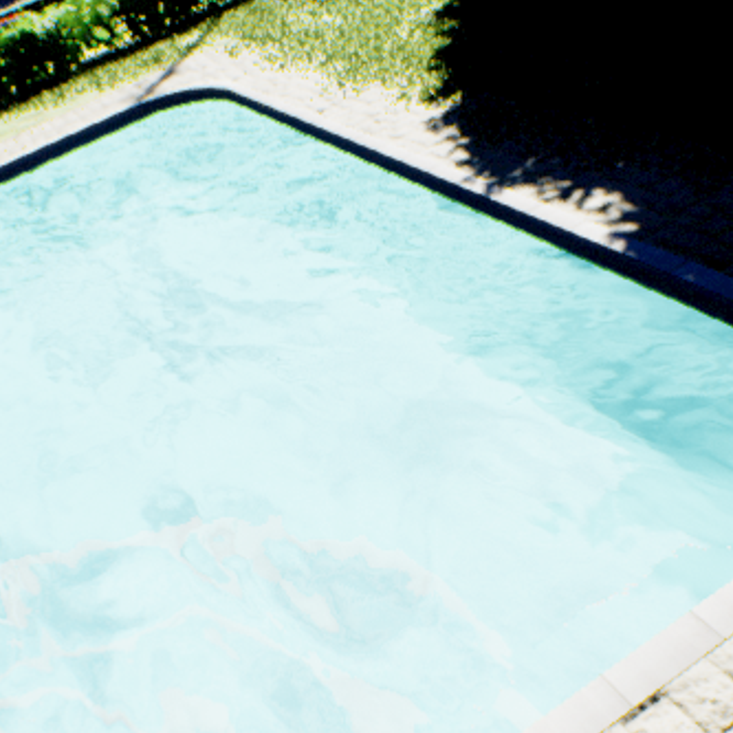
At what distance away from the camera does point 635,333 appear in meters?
9.48

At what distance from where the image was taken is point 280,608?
8089mm

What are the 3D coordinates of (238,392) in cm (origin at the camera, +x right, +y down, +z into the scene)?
(-236, 56, 1289)

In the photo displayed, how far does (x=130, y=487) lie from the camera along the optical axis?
450 inches

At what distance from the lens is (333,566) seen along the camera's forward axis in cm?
886

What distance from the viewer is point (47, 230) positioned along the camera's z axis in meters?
20.5

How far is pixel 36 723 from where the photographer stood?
7.03 metres

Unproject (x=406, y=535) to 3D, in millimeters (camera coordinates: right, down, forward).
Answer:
(504, 2250, 8975)

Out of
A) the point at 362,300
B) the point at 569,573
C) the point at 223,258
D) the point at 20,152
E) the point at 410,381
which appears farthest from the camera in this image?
the point at 20,152

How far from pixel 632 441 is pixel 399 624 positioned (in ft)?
13.2

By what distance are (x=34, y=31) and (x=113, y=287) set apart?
39.7 feet

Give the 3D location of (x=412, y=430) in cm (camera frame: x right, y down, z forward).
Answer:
(68, 103, 1069)

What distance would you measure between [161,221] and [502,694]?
18.5m

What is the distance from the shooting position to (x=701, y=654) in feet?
15.7

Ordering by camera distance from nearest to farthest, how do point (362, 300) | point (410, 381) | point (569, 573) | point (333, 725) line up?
point (333, 725) → point (569, 573) → point (410, 381) → point (362, 300)

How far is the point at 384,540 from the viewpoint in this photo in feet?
29.6

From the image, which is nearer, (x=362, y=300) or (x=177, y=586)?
(x=177, y=586)

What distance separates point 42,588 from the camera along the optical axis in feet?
32.7

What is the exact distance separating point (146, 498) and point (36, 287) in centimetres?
1184

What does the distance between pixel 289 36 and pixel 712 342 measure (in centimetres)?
1743

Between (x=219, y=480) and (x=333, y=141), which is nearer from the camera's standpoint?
(x=219, y=480)

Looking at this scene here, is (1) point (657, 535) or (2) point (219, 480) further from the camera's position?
(2) point (219, 480)

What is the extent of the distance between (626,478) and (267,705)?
515 centimetres
